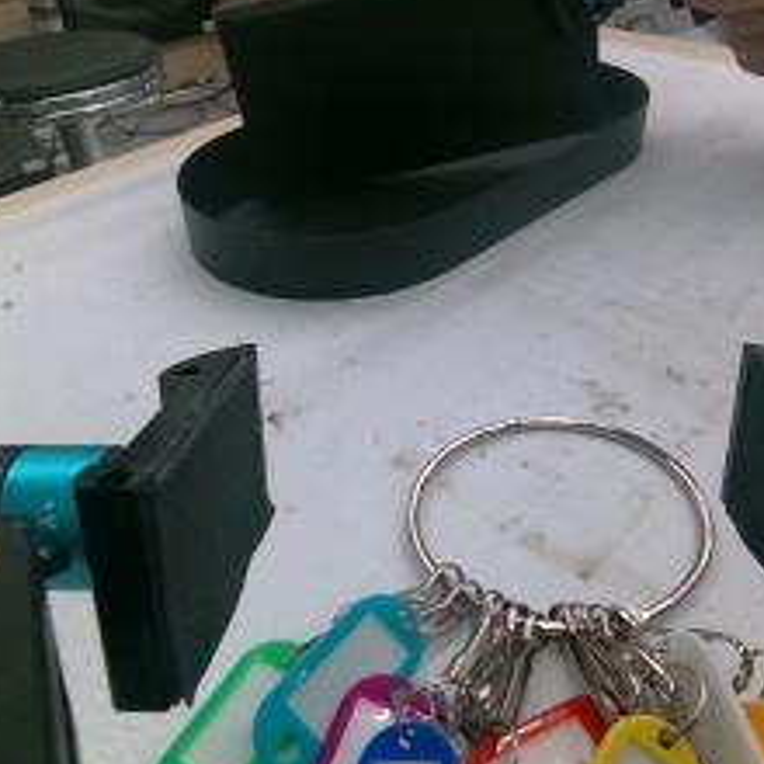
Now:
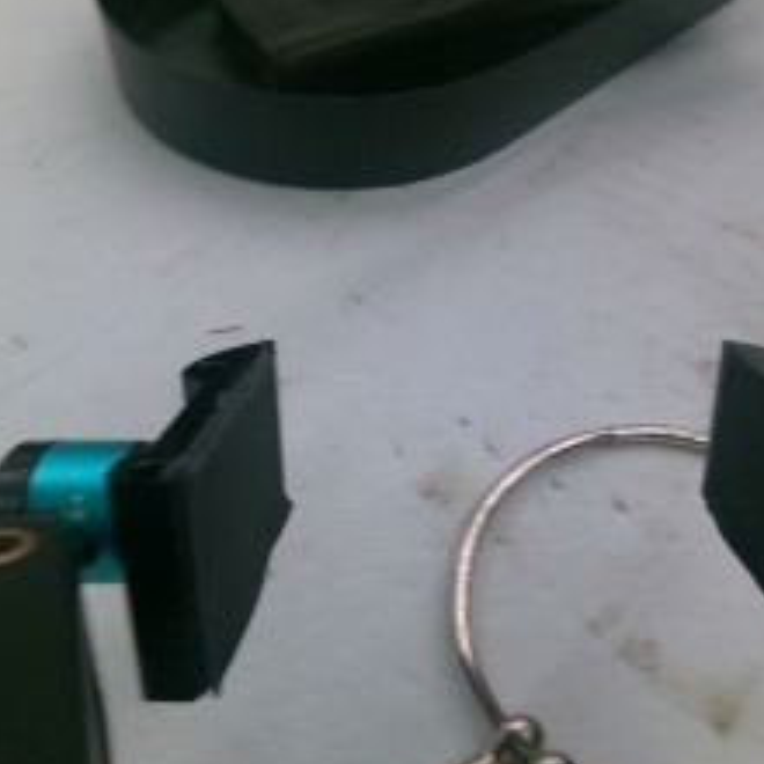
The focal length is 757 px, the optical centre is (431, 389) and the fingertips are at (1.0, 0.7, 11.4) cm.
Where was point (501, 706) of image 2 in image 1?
[437, 562]
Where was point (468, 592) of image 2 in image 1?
[420, 513]
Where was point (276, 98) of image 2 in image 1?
[299, 240]
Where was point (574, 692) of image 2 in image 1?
[487, 561]
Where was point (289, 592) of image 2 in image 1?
[303, 518]
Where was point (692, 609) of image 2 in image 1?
[569, 515]
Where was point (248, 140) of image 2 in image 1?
[279, 270]
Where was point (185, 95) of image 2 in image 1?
[238, 245]
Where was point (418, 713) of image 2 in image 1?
[384, 576]
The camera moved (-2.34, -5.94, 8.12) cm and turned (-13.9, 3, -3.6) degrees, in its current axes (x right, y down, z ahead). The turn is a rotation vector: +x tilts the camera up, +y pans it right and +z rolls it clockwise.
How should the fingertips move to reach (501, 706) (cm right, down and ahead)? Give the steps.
Same point in image 1: (437, 562)
Lens distortion: small
Corrected for the turn = (437, 562) rotated by (13.9, -3, 3.6) degrees = (393, 374)
Shift in y = 374 − 706 = -332 px
Pixels from centre = 374 − 389 = -15 px
Depth = (focal length × move down − pixels from centre × move ahead) / shift = (757 × (-5.94) − (-15) × 8.12) / (-332) = (-4496.58 − (-121.8)) / (-332) = -4374.78 / (-332) = 13.2 cm
Right of the camera = (x − centre x) × depth / focal length = (501 − 431) × 13.2 / 757 = 1.2 cm
Down from the camera = (y − centre y) × depth / focal length = (706 − 389) × 13.2 / 757 = 5.5 cm
From the fingertips = (right, down, depth) − fingertips = (1.2, 5.5, 13.2) − (1.0, 0.7, 11.4) = (0.2, 4.8, 1.8) cm
If I closed now, would that point be between the fingertips? no
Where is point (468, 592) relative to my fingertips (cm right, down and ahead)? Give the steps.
Same point in image 1: (420, 513)
Lens distortion: small
Corrected for the turn = (420, 513) rotated by (13.9, -3, 3.6) degrees = (378, 326)
Shift in y = 326 − 592 = -266 px
Pixels from centre = 326 − 389 = -63 px
Depth = (focal length × move down − pixels from centre × move ahead) / shift = (757 × (-5.94) − (-63) × 8.12) / (-266) = (-4496.58 − (-511.56)) / (-266) = -3985.02 / (-266) = 15.0 cm
Right of the camera = (x − centre x) × depth / focal length = (468 − 431) × 15.0 / 757 = 0.7 cm
Down from the camera = (y − centre y) × depth / focal length = (592 − 389) × 15.0 / 757 = 4.0 cm
From the fingertips = (right, down, depth) − fingertips = (0.7, 4.0, 15.0) − (1.0, 0.7, 11.4) = (-0.3, 3.3, 3.6) cm
If I closed now, would that point be between the fingertips? no
